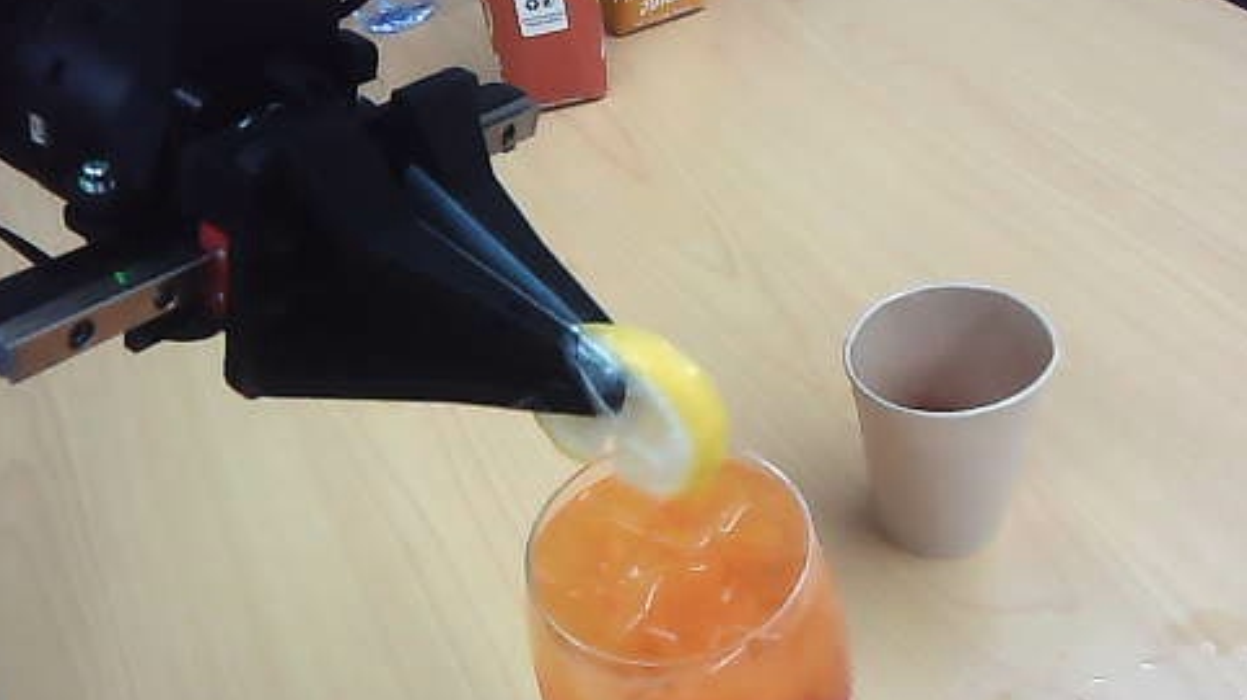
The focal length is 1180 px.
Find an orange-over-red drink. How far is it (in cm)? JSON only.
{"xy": [690, 657], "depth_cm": 24.0}
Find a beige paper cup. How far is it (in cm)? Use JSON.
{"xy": [950, 364], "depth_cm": 48.0}
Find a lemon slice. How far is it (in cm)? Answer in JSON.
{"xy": [667, 434], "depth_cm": 24.8}
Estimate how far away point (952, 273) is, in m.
0.615
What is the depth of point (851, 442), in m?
0.546
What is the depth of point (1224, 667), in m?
0.438
